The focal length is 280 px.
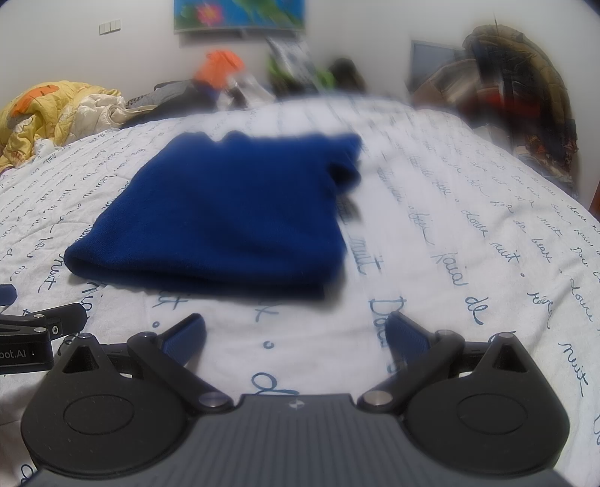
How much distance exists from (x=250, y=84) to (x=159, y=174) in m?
0.74

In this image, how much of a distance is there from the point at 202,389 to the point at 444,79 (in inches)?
68.23

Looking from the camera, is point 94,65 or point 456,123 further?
point 94,65

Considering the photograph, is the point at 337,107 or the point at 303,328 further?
the point at 337,107

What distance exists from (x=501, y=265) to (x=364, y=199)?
0.477 ft

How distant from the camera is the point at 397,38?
1.84 m

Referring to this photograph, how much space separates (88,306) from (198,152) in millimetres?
178

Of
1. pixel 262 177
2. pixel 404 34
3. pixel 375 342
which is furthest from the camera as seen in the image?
pixel 404 34

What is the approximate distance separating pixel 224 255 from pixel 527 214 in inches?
13.39

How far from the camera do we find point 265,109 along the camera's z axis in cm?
68.3

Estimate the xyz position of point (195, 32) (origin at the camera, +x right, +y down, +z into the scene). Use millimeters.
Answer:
(-820, -1792, 1643)

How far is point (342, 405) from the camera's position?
2.16 inches

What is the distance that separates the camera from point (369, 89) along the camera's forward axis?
7.805 ft

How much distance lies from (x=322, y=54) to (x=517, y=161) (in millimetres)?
2606

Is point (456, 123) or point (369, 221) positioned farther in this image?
point (456, 123)

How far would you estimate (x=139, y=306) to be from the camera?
0.16 metres

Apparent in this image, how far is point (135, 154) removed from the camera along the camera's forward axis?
0.42 metres

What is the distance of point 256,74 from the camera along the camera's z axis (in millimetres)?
2136

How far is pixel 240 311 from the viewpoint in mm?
160

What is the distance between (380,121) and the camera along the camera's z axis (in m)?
0.57

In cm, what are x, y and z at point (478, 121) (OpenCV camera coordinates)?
(105.6, -75.8, 124.7)

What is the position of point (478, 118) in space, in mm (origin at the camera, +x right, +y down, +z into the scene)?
(1056, -775, 1240)

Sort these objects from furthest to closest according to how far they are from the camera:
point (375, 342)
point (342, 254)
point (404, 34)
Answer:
point (404, 34) → point (342, 254) → point (375, 342)
